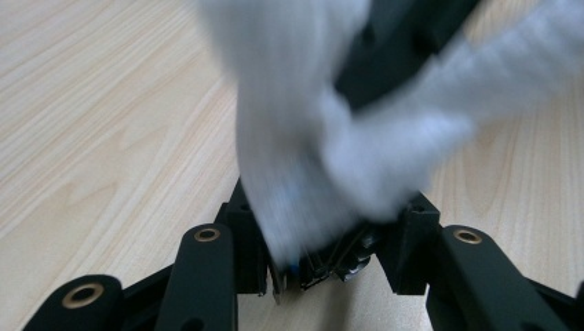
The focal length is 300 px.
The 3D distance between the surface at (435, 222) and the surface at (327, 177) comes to 1.1 inches.
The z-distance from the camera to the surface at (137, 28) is 9.1 inches.
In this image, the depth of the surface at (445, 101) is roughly 2.7 inches.
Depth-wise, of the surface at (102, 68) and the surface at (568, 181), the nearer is the surface at (568, 181).
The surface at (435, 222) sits 2.8 inches from the camera.
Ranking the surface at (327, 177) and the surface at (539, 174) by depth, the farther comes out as the surface at (539, 174).
